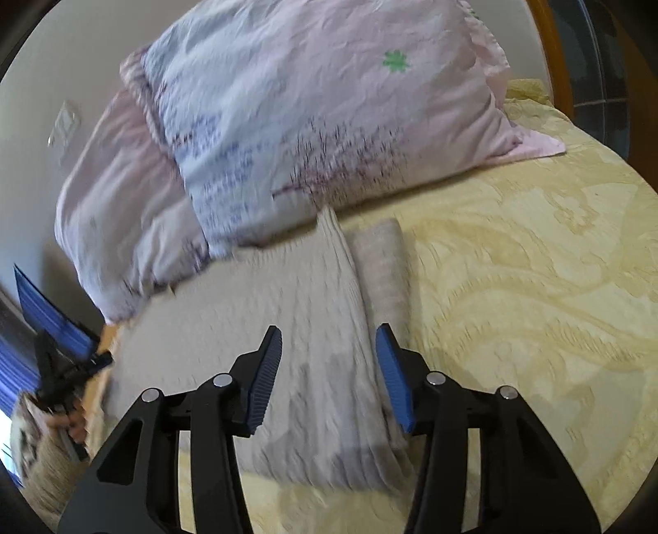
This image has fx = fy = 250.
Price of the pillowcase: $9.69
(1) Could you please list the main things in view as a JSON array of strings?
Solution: ["pillows", "folded knitted item", "patterned bed cover", "black gripper jaws", "hand holding a black device", "blue fabric", "wall"]
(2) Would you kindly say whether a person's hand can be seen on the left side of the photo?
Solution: Yes, it can.
(3) What's the spatial distance between the beige ribbed knit garment seen at [255, 311] and the point at [493, 235]? Round it.
Solution: 22 centimeters
(4) Report the point-to-point distance between the yellow patterned bedspread seen at [534, 268] and the point at [390, 451]. Round it.
Solution: 15 centimeters
(5) If I'm looking through this camera, how far away is the point seen at [382, 263]? Round it.
Solution: 18 centimeters
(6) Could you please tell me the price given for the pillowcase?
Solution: The price given for the pillowcase is $9.69.
(7) Straight-line distance, the point seen at [382, 263] to the point at [475, 254]? Round it.
Solution: 7 centimeters
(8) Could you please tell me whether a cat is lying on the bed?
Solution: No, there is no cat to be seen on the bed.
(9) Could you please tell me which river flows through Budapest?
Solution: The Danube.
